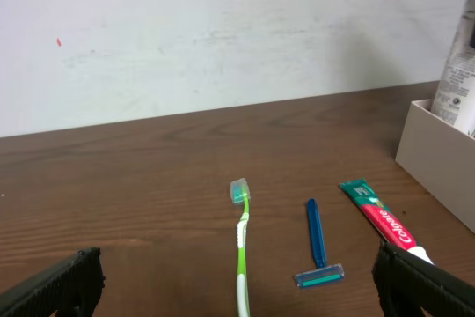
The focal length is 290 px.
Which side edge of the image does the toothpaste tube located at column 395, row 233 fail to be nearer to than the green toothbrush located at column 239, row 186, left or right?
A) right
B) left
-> B) left
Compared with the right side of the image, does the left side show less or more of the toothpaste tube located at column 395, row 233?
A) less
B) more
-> A) less
